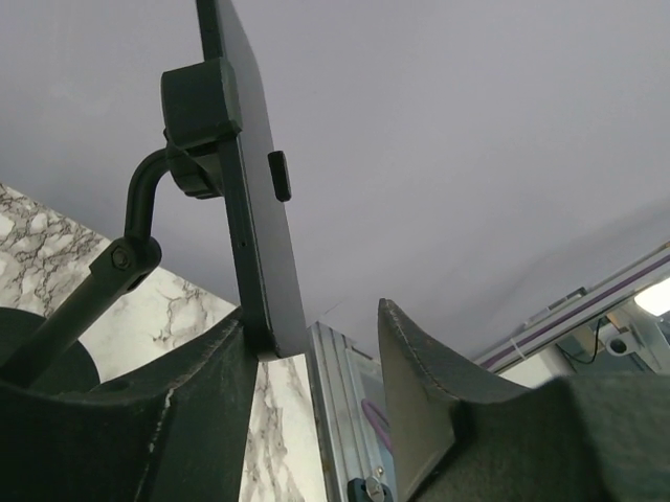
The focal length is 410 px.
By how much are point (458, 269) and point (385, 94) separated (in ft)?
0.90

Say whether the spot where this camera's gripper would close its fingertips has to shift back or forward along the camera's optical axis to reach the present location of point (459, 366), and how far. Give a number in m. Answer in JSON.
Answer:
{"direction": "back", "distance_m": 0.064}

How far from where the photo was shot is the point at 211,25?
13.6cm

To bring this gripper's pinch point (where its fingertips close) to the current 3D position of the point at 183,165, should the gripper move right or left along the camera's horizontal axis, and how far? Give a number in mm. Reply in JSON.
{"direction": "left", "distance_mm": 49}

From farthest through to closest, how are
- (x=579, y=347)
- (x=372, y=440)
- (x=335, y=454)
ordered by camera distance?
(x=579, y=347) > (x=372, y=440) > (x=335, y=454)

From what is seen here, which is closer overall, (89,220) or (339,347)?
(89,220)

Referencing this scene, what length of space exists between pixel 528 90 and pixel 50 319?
43.2cm

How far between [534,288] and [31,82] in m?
0.65

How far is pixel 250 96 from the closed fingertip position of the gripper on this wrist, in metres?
0.09

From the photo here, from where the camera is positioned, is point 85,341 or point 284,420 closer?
point 85,341

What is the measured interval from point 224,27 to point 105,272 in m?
0.12

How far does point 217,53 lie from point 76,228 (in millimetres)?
297

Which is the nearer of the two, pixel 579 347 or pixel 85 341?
pixel 85 341

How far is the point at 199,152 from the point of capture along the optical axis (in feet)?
0.43

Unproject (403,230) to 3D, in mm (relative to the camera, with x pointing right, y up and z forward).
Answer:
(78, 31, 495)

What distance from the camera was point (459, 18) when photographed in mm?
344

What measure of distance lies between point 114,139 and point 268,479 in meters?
0.33

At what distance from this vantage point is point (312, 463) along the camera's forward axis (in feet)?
1.35

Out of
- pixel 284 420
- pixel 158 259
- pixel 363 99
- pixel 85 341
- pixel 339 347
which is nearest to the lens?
pixel 158 259

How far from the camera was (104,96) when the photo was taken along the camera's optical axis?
33.3 cm

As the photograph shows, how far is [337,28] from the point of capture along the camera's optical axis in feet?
1.09

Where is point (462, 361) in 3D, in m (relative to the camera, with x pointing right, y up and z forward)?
(0.027, -0.023, 0.088)

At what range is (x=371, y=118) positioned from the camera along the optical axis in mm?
390

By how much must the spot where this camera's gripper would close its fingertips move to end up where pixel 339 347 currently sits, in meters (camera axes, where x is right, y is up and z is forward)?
(0.008, -0.115, 0.450)

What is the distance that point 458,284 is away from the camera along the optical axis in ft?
1.91

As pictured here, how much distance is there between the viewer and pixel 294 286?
0.18m

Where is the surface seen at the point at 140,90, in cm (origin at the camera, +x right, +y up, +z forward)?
(-16.3, 13.6, 33.5)
